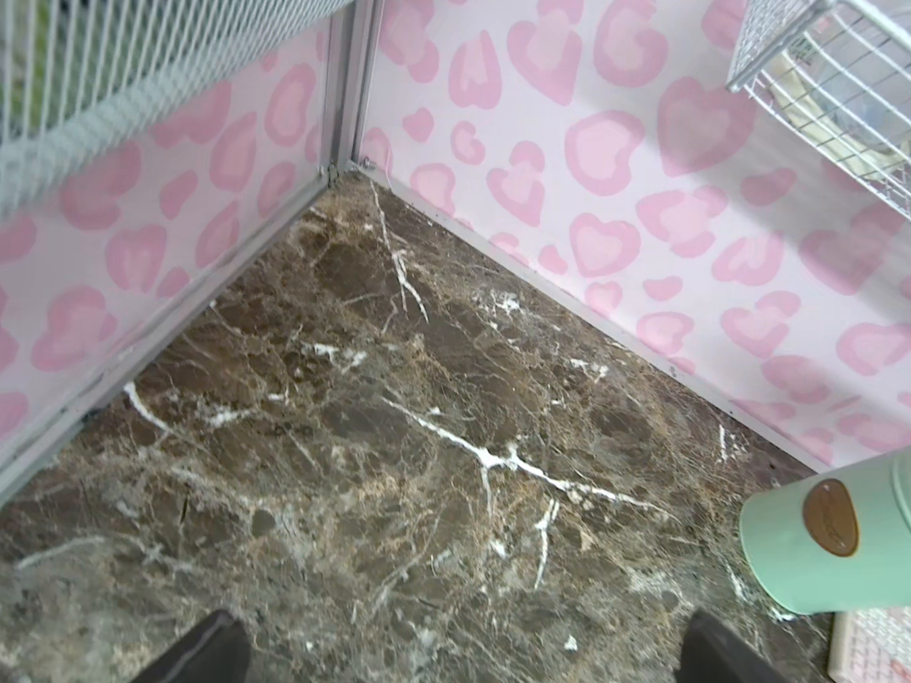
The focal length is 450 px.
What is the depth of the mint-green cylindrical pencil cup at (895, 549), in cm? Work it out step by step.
Real size ≈ 10.8 cm
Opposite edges: (890, 452), (899, 605)
Size in the image = sqrt((899 - 890)^2 + (605 - 452)^2) = 153 px
Depth = focal length * real size / size in the image = 450 * 10.8 / 153 = 31.8 cm
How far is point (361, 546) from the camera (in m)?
0.322
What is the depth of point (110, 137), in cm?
15.2
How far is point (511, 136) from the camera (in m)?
0.435
